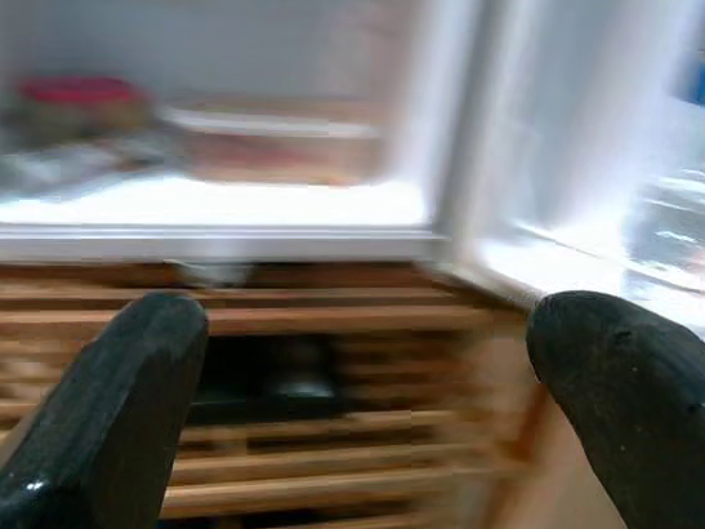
In this picture, how far from the camera is the point at [632, 191]?
Answer:
11.7 inches
Tell me: the point at [548, 214] or the point at [437, 189], which is nearer the camera?
Answer:
The point at [548, 214]
Any idea how far the point at [445, 110] is from the point at [415, 181]?
Answer:
2.9 inches
Quick check: how far is the point at [632, 191] from the point at [437, 189]?
Answer:
6.2 inches
From where this photo was taken, how far away is the point at [415, 181]?
Answer:
18.1 inches
Looking at this photo, what's the depth of the point at [445, 110]?
Answer:
15.9 inches
